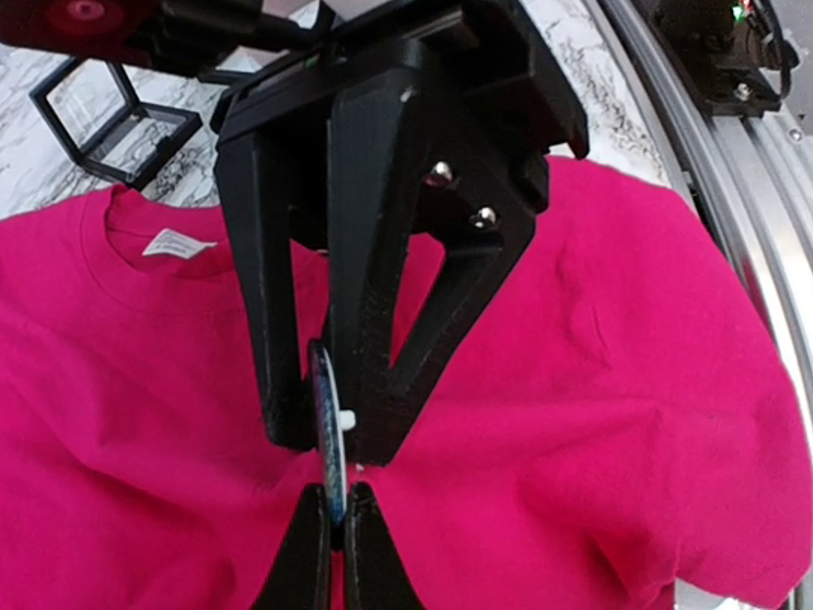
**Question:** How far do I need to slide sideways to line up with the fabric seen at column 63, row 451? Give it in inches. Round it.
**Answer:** 5 inches to the left

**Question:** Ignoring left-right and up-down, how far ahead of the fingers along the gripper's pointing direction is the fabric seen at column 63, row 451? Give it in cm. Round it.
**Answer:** 8 centimetres

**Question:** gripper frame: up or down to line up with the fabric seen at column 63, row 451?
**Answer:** down

